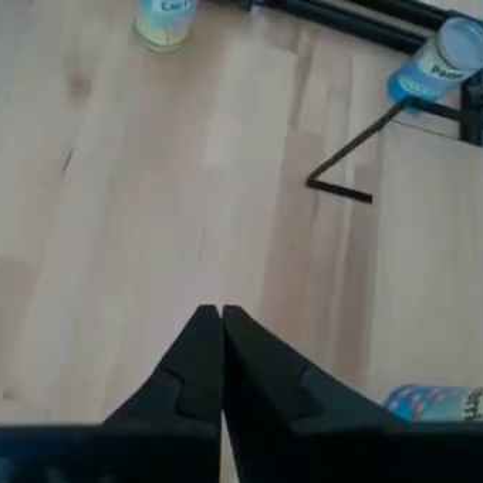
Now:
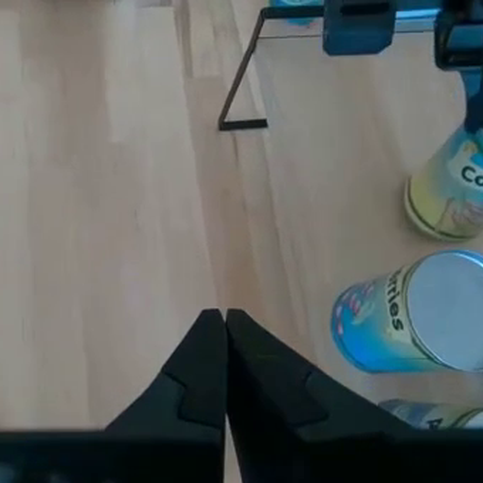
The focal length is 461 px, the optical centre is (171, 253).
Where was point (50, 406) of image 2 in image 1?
[67, 395]
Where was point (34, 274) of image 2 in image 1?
[93, 263]
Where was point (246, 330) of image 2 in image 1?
on the gripper
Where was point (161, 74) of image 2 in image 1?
[267, 114]
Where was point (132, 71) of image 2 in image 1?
[242, 103]
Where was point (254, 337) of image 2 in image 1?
on the gripper
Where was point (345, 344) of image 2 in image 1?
hidden
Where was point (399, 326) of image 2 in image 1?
hidden
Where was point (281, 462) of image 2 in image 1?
on the gripper
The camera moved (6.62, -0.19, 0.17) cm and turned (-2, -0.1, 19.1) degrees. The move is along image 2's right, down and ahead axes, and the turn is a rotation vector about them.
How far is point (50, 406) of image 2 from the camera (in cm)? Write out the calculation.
Match in image 1: (67, 395)
Lens distortion: small
Corrected for the turn = (67, 395) rotated by (2, 0.1, -19.1) degrees = (118, 403)
Disparity in x = 118 - 50 = 68 px
Pixels from centre = 118 - 171 = -53 px
Depth = (focal length × move right - pixels from centre × move ahead) / disparity = (461 × 6.62 - (-53) × 0.17) / 68 = (3051.82 - (-9.01)) / 68 = 3060.83 / 68 = 45.0 cm
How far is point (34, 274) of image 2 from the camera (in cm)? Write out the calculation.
Match in image 1: (93, 263)
Lens distortion: small
Corrected for the turn = (93, 263) rotated by (2, 0.1, -19.1) degrees = (99, 272)
Disparity in x = 99 - 34 = 65 px
Pixels from centre = 99 - 171 = -72 px
Depth = (focal length × move right - pixels from centre × move ahead) / disparity = (461 × 6.62 - (-72) × 0.17) / 65 = (3051.82 - (-12.24)) / 65 = 3064.06 / 65 = 47.1 cm
